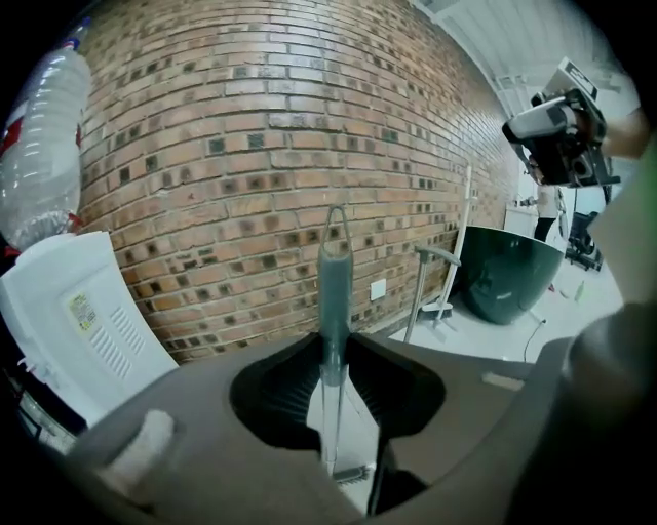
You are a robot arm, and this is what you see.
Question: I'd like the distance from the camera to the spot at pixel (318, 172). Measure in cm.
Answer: Approx. 43.6 centimeters.

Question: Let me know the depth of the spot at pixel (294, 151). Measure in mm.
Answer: Approx. 386 millimeters.

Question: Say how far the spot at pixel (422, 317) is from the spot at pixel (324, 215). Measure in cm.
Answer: Approx. 85.1 centimeters.

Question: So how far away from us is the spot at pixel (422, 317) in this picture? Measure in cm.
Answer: Approx. 85.4 centimeters.

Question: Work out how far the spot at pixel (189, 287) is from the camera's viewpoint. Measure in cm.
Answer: Approx. 38.3 centimeters.

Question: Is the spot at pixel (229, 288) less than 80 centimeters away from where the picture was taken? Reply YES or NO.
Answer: YES.

